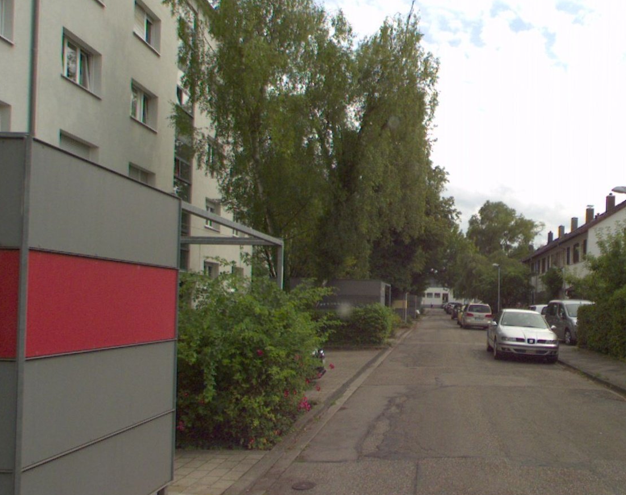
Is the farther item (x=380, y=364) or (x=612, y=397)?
(x=380, y=364)

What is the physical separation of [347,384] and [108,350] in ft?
22.6

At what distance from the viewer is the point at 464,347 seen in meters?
17.8

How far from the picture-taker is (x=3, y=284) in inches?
126

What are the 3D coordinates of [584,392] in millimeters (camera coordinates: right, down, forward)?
(4778, 2518, 8786)

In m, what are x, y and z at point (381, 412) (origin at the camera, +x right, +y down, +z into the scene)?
(1.00, 2.31, 7.64)

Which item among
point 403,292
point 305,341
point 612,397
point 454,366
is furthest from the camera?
point 403,292

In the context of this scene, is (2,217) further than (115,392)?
No

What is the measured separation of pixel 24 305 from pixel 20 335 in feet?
0.54

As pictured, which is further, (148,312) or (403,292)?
(403,292)

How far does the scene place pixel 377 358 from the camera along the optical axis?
15.1m

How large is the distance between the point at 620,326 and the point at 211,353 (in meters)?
11.6

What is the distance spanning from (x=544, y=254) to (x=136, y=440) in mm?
44397

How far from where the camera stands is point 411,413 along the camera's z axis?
7.29m

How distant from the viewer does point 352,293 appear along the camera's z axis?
20.1 meters

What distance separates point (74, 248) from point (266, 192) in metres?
15.8

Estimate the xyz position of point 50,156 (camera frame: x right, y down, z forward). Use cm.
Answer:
(-131, -45, 334)

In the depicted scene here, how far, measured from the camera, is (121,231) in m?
3.98

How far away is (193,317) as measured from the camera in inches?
280

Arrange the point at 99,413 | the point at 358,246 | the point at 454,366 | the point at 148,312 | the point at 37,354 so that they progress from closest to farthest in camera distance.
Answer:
the point at 37,354, the point at 99,413, the point at 148,312, the point at 454,366, the point at 358,246

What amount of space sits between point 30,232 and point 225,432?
156 inches

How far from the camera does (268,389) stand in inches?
248

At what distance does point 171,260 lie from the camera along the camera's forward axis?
459 centimetres
